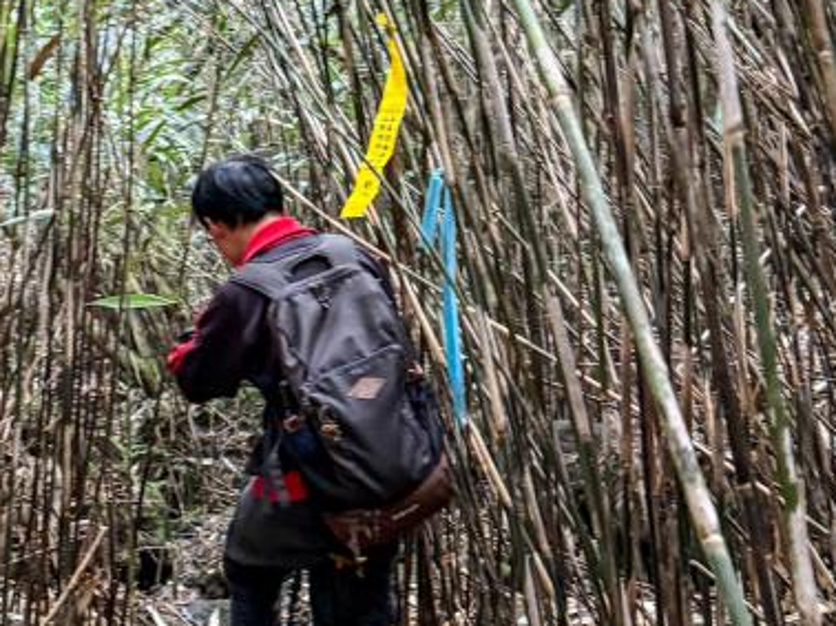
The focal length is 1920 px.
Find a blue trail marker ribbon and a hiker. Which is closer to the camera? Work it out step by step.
Blue trail marker ribbon: at (447, 282), depth ≈ 409.9 cm
Hiker: at (308, 470), depth ≈ 466.0 cm
Compare the depths: 409.9 < 466.0
Closer to the camera: blue trail marker ribbon
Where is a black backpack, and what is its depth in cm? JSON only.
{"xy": [346, 379], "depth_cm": 460.6}
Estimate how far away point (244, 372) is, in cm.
492.0
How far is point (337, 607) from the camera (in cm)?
481.6
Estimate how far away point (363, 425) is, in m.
4.561
